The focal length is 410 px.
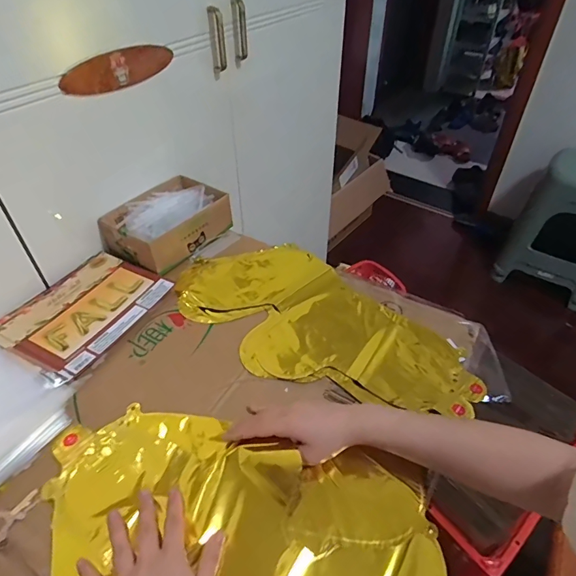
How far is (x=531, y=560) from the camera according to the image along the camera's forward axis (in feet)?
2.955

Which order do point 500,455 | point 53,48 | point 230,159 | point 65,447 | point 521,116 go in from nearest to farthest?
point 500,455 < point 65,447 < point 53,48 < point 230,159 < point 521,116

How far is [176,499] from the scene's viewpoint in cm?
43.9

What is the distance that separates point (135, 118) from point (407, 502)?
2.866 feet

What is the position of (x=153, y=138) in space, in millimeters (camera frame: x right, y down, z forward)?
(-300, -333, 922)

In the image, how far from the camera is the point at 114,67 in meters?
0.606

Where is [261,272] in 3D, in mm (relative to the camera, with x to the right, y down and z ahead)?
(-43, -27, 678)

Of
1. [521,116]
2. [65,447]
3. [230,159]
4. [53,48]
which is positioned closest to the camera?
[65,447]

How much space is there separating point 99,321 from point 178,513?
30.1cm

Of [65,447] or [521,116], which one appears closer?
[65,447]

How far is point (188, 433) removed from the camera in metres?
0.487

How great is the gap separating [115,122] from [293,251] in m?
0.501

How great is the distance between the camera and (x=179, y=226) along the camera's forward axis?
0.686 meters

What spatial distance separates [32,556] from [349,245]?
202.6 centimetres

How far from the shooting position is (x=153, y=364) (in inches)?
22.09

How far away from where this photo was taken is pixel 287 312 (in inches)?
24.79

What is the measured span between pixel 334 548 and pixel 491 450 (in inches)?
7.12

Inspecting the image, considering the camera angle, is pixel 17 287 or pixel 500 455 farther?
pixel 17 287

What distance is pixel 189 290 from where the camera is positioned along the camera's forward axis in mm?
664

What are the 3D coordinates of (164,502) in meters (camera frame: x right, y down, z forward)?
(-0.127, 0.220, 0.437)

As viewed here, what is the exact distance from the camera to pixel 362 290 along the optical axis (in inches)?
25.87

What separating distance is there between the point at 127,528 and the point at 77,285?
1.275ft

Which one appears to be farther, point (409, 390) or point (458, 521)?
point (458, 521)
